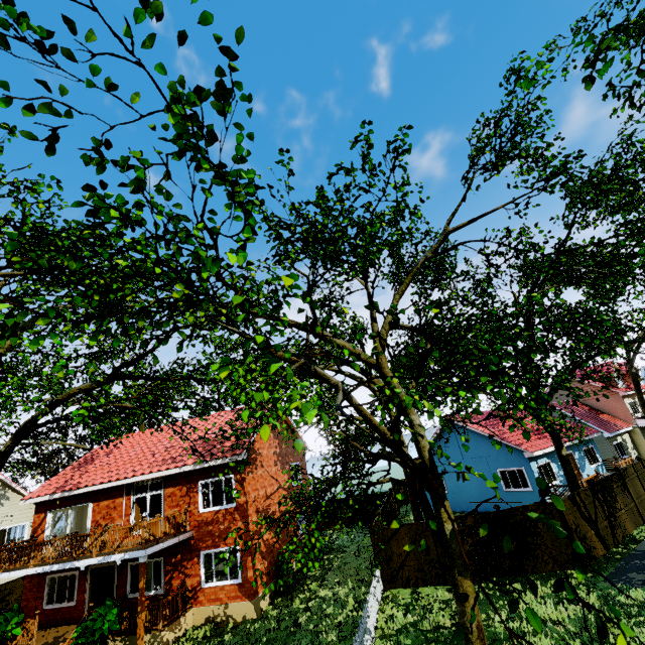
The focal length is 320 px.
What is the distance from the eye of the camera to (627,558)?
13.1 metres

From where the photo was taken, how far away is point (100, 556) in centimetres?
1334

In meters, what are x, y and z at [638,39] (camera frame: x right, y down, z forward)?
(7.94, -7.10, 8.10)

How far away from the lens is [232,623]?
539 inches

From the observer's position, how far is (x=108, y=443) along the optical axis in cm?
1146

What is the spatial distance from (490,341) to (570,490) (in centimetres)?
1603

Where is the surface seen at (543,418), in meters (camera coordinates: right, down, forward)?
(9.63, 4.19, 14.04)

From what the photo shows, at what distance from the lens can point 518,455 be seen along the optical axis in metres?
21.7

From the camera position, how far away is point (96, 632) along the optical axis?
11453mm

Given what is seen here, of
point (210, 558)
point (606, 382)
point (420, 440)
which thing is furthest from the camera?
point (606, 382)

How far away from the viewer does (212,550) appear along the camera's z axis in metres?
15.0

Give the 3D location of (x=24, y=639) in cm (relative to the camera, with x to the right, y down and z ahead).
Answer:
(-1260, 1341, 1364)

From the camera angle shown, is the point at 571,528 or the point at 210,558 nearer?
the point at 571,528

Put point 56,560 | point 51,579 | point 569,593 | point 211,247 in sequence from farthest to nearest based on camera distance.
point 51,579 > point 56,560 > point 211,247 > point 569,593

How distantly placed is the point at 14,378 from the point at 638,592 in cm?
1915

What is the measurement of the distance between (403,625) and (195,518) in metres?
10.2

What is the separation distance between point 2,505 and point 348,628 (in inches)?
1056

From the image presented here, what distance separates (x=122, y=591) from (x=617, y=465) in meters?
31.4

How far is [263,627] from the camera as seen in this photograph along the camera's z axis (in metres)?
12.9

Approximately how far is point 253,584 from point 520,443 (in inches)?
815

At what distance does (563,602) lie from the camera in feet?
36.9

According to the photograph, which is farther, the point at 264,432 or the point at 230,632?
the point at 230,632

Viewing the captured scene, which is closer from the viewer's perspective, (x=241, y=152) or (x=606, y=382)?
(x=241, y=152)
